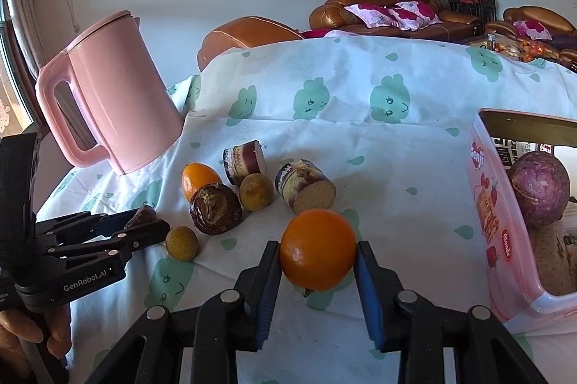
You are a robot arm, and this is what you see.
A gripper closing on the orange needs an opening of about 3.3 centimetres.
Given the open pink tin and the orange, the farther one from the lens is the open pink tin.
